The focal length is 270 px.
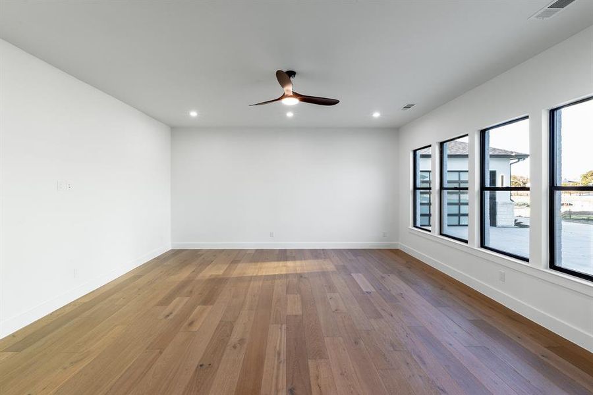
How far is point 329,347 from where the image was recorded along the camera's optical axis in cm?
229

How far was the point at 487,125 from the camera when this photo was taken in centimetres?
344

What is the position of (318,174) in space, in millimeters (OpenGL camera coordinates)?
(501, 516, -6098)

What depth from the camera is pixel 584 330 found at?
2303 mm

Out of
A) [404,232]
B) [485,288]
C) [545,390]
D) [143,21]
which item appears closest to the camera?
[545,390]

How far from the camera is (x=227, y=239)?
609 centimetres

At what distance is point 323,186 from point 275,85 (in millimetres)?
2974

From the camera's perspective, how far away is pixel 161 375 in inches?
77.0

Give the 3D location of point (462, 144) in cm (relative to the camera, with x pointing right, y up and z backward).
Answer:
(255, 82, -413)

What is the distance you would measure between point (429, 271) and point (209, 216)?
4.56 metres

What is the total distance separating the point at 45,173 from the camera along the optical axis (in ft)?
9.65

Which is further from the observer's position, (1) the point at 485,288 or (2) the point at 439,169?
(2) the point at 439,169

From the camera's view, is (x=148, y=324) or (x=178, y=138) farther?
(x=178, y=138)

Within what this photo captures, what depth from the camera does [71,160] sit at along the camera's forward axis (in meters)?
3.30

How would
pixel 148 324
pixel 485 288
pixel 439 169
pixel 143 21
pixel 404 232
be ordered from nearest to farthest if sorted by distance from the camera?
pixel 143 21 < pixel 148 324 < pixel 485 288 < pixel 439 169 < pixel 404 232

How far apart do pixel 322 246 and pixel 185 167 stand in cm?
356

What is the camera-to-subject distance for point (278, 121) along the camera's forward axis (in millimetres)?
5438

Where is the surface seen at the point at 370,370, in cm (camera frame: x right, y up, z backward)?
(56, -130, -201)

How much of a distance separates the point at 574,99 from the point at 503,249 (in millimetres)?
1799

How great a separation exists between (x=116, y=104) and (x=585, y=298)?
19.7 ft

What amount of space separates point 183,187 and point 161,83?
9.69ft

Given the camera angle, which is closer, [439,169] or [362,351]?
[362,351]

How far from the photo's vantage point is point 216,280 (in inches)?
158
